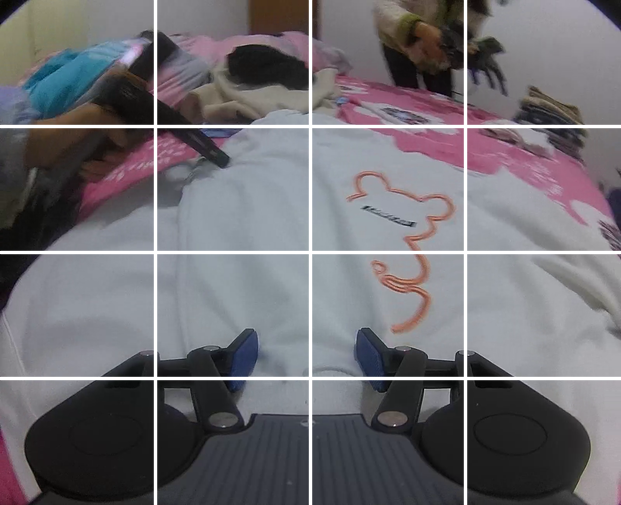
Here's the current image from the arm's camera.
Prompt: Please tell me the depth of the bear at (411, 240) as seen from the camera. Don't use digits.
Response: eight inches

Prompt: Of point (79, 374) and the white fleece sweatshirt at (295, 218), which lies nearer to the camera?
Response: point (79, 374)

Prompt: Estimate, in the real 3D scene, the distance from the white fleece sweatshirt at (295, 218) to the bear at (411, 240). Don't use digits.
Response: four inches

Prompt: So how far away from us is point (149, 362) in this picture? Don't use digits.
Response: three inches

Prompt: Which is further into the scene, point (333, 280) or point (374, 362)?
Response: point (333, 280)

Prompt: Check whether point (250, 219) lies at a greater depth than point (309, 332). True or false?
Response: true

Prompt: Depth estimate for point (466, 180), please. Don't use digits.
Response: eleven inches

